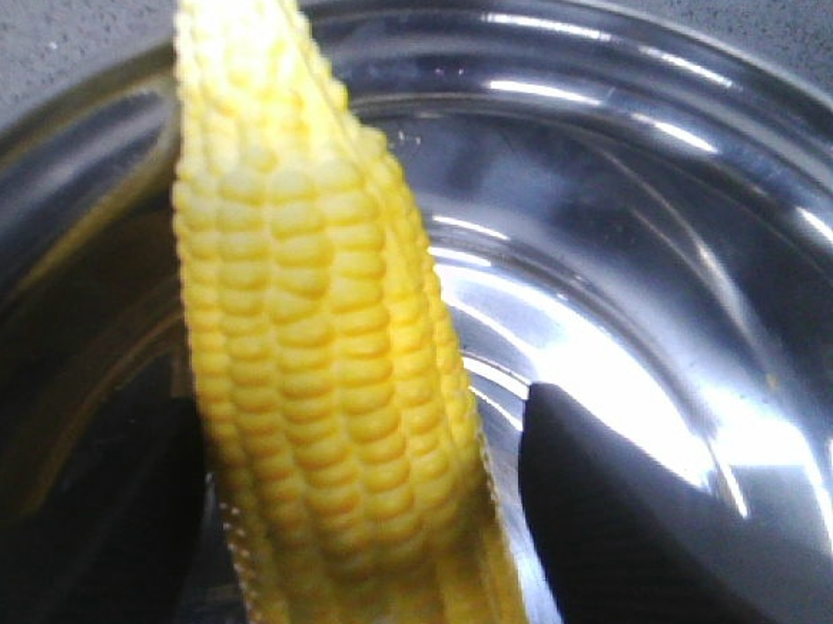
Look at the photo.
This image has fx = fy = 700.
The gap from the gripper tips to the bright yellow cob at (338,410) is around 2.4 centimeters.
